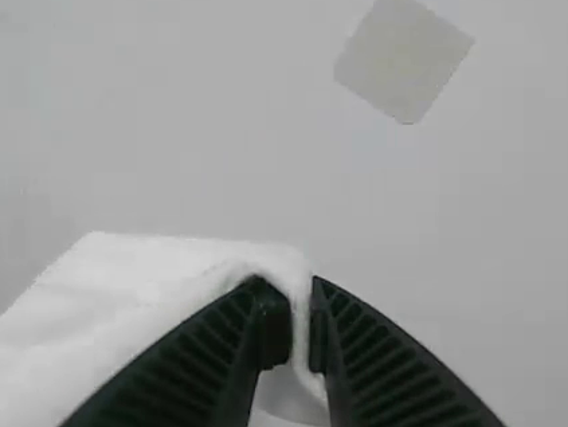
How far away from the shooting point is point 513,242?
354mm

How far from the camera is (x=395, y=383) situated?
0.10 metres

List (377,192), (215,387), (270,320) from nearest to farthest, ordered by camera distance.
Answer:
(215,387) < (270,320) < (377,192)

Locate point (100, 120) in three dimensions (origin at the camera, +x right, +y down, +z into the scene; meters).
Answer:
(-0.106, -0.055, 0.362)

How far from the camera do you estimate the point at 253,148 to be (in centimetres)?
35.6

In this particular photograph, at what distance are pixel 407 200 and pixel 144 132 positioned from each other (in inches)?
6.28

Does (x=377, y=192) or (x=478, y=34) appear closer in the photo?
(x=478, y=34)

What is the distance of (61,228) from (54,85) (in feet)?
0.29

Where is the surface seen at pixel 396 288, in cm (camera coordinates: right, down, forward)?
(7.1, 4.7, 37.8)

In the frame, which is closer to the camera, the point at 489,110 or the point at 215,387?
the point at 215,387

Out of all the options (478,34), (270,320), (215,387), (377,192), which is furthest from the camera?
(377,192)

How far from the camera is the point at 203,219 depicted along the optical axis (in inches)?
14.85

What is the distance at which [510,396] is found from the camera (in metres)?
0.39

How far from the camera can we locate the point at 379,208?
1.176ft

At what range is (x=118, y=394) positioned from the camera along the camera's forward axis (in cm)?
9.3

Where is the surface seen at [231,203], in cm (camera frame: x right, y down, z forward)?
(-3.1, -0.6, 37.1)

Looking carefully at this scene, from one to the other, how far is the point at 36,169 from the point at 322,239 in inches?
6.96

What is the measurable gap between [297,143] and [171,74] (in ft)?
0.27

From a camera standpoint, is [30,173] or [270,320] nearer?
[270,320]

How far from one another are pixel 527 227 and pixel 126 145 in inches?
9.51

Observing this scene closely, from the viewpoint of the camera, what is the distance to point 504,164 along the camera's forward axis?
1.108ft

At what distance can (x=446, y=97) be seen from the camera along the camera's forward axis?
12.99 inches

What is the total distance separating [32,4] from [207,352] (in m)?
0.30
